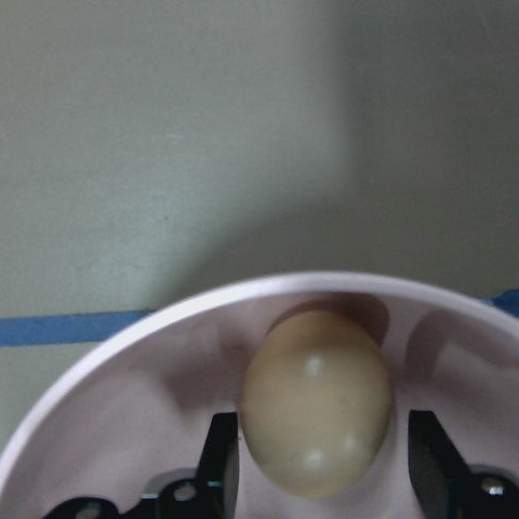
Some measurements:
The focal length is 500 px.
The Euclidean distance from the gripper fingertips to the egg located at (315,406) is 1.1 in.
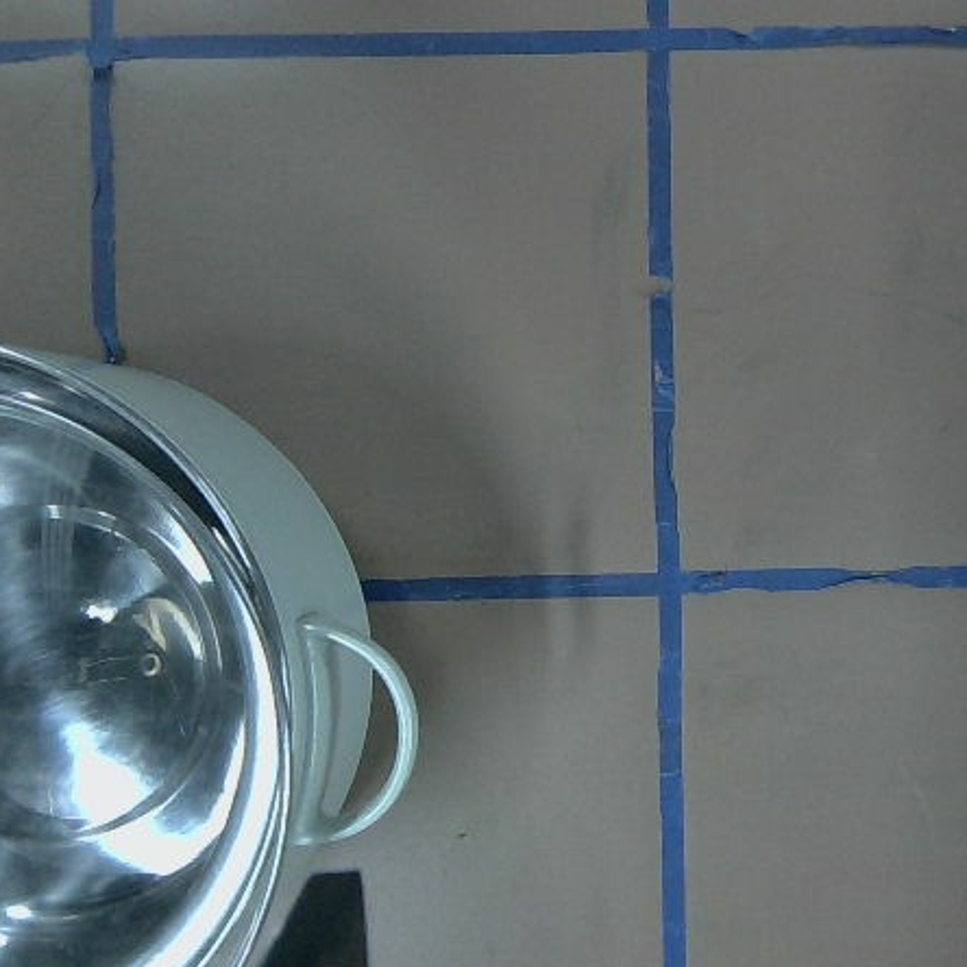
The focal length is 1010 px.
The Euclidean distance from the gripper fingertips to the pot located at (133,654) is 12.4 in.
